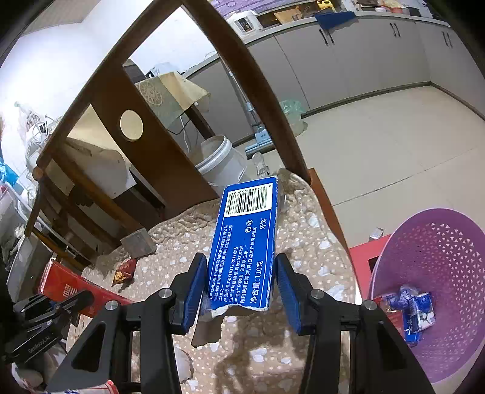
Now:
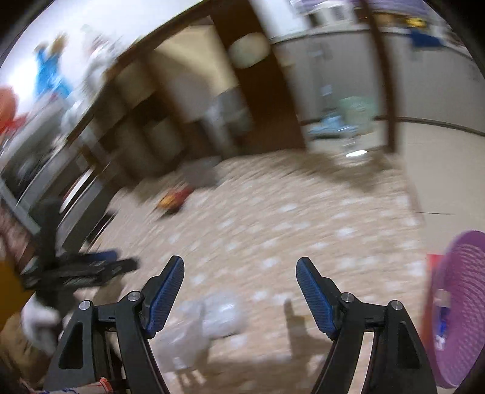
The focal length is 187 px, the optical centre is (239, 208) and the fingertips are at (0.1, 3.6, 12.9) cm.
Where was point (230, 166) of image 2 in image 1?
[157, 233]
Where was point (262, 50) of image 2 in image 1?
[140, 122]
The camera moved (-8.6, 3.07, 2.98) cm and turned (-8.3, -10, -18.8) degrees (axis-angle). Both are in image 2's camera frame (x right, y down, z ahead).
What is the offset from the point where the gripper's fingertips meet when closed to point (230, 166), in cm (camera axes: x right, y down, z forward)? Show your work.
In image 1: (157, 233)
Lens distortion: too large to triangulate
Depth ≈ 36.5 cm
Right of the camera = (x - centre x) · depth / focal length = (230 - 239) · 36.5 / 187 = -1.8 cm
Down from the camera = (y - centre y) · depth / focal length = (166 - 208) · 36.5 / 187 = -8.2 cm
From the fingertips = (right, down, depth) - fingertips = (-1.8, -8.2, 36.5) - (0.1, 3.6, 12.9) = (-1.9, -11.8, 23.6) cm
Between the fingers? no
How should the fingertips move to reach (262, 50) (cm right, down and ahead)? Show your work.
In image 1: (140, 122)
Lens distortion: too large to triangulate
Depth ≈ 19.0 cm
Right of the camera ≈ 3.3 cm
Down from the camera ≈ -22.1 cm
From the fingertips = (right, down, depth) - fingertips = (3.3, -22.1, 19.0) - (0.1, 3.6, 12.9) = (3.2, -25.7, 6.1) cm
Between the fingers? no
